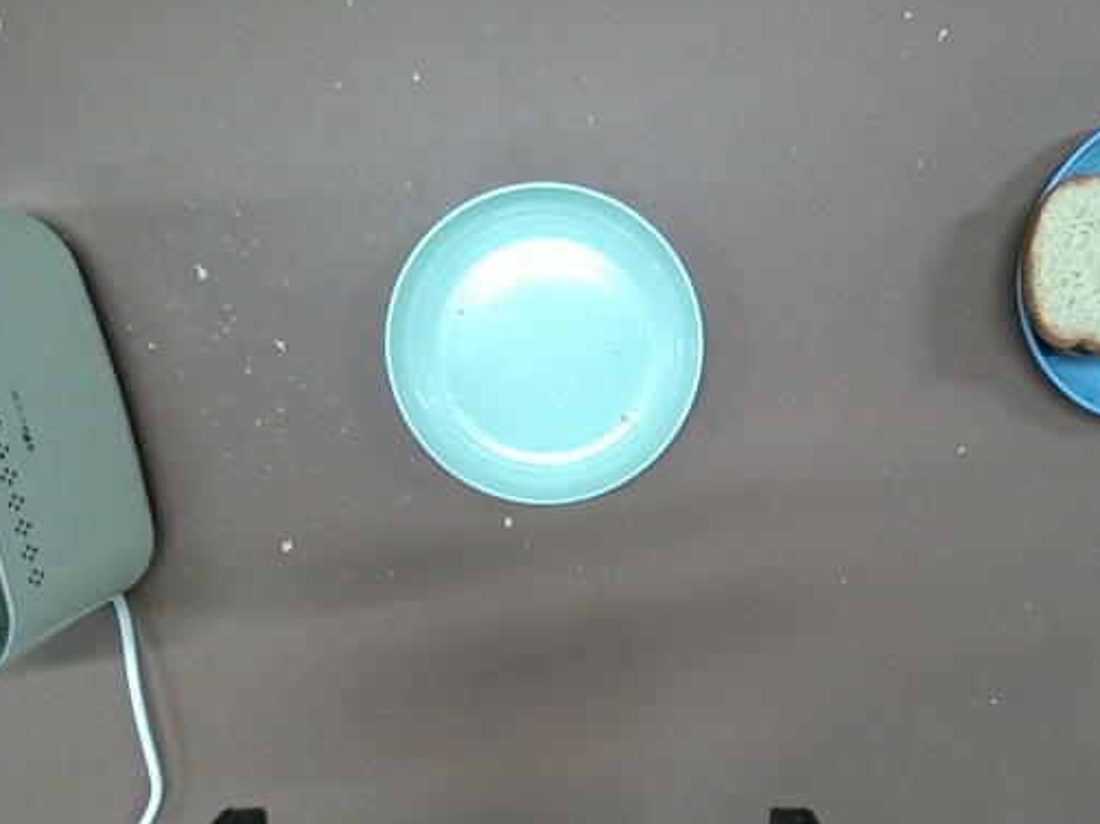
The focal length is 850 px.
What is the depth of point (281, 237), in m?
0.531
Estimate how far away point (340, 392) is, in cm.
55.3
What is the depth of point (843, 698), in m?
0.614
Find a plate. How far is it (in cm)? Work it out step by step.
Location: (547, 333)
Edges: (544, 184), (544, 503)
Size in pixels = 503 - 184 = 319 px
Actual size: about 19.9 cm
Distance = focal length * actual size / size in pixels = 850 * 19.9 / 319 = 53.0 cm
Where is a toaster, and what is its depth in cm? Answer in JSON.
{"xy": [7, 486], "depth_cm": 41.0}
